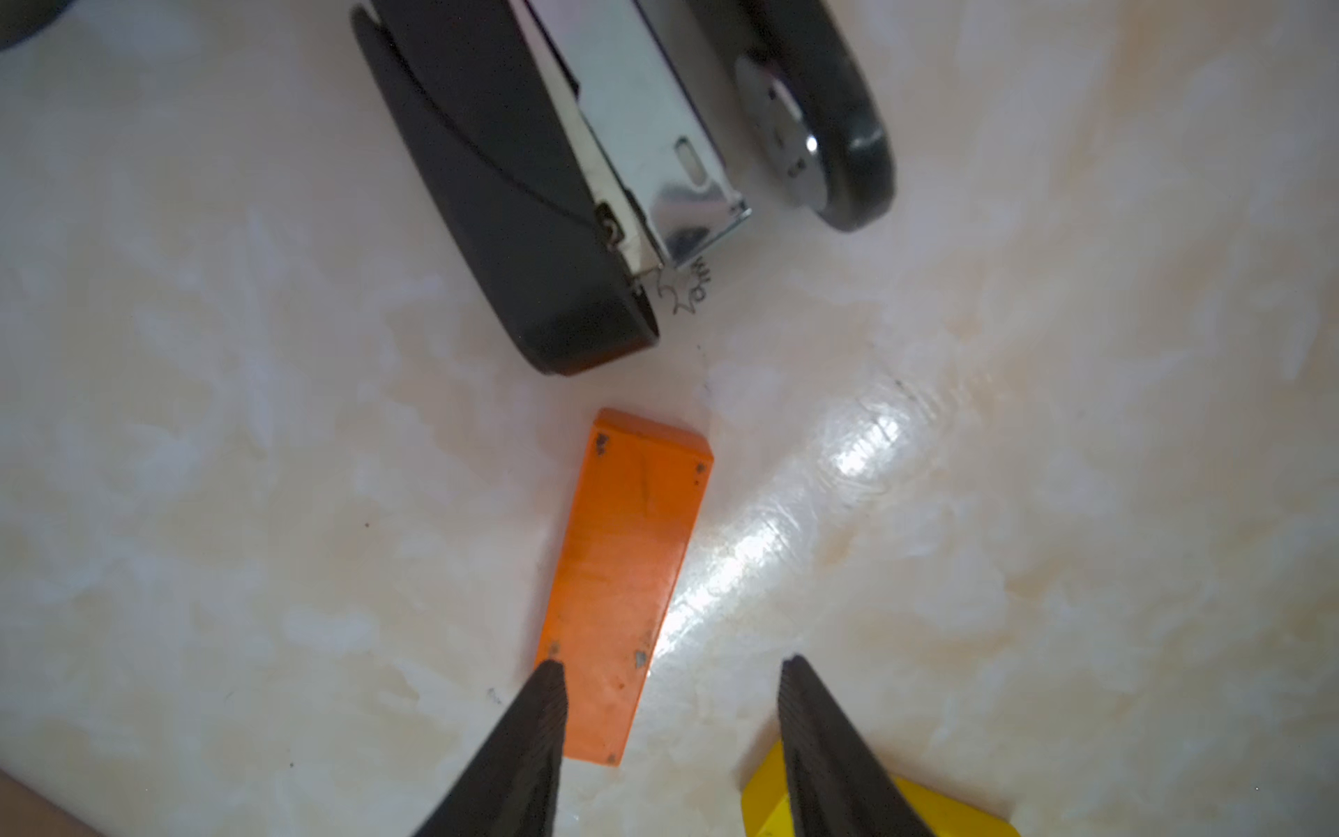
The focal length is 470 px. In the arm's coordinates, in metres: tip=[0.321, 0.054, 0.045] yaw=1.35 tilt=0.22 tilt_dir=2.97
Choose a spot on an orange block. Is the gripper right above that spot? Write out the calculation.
Orange block: pixel (631, 572)
Spot straight below the gripper: (667, 618)
Error right in the image ≈ -0.009 m
Error up in the image ≈ 0.011 m
Image right, in the arm's axes = (cos(yaw), sin(yaw)) = (cos(1.35), sin(1.35)) = (0.219, 0.976)
Image up, in the arm's axes = (-sin(yaw), cos(yaw)) = (-0.976, 0.219)
Move = error right * image right + error up * image up = -0.009 * (0.219, 0.976) + 0.011 * (-0.976, 0.219) = (-0.013, -0.006) m
Goal = tip + move = (0.321, 0.054) + (-0.013, -0.006) = (0.308, 0.048) m
Distance to move = sqrt((-0.013)^2 + (-0.006)^2) = 0.014 m
Lined up (within 0.02 m)? 0.014 < 0.02, so yes
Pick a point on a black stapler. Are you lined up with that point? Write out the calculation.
Black stapler: pixel (522, 188)
Spot straight below the gripper: (667, 618)
Error right in the image ≈ -0.025 m
Error up in the image ≈ 0.088 m
Image right, in the arm's axes = (cos(yaw), sin(yaw)) = (cos(1.35), sin(1.35)) = (0.219, 0.976)
Image up, in the arm's axes = (-sin(yaw), cos(yaw)) = (-0.976, 0.219)
Move = error right * image right + error up * image up = -0.025 * (0.219, 0.976) + 0.088 * (-0.976, 0.219) = (-0.091, -0.005) m
Goal = tip + move = (0.321, 0.054) + (-0.091, -0.005) = (0.230, 0.049) m
Distance to move = sqrt((-0.091)^2 + (-0.005)^2) = 0.091 m
Lined up (within 0.02 m)? 0.091 >= 0.02, so no
